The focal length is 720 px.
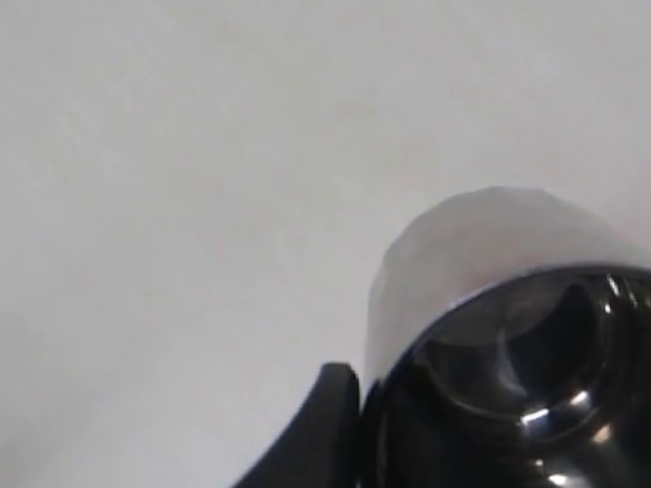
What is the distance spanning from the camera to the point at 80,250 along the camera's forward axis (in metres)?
0.357

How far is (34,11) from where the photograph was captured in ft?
1.330

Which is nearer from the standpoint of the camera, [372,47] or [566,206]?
[566,206]

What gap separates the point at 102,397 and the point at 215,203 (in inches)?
4.06

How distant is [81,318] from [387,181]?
15.8 centimetres

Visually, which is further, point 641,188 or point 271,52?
point 271,52

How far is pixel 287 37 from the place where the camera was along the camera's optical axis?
381mm

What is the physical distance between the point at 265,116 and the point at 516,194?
5.17 inches

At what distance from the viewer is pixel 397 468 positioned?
8.6 centimetres

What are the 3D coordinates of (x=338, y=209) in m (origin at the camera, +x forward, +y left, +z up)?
(0.348, -0.006, 0.017)

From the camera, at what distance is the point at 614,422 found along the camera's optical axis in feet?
0.503

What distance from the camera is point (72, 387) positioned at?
0.336 m

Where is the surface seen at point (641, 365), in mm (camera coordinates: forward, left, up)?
(153, -67, -26)

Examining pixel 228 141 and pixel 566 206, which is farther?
pixel 228 141

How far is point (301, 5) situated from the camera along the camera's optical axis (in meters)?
0.386

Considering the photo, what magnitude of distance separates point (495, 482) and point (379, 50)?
31.8cm

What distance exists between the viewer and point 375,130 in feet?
1.176
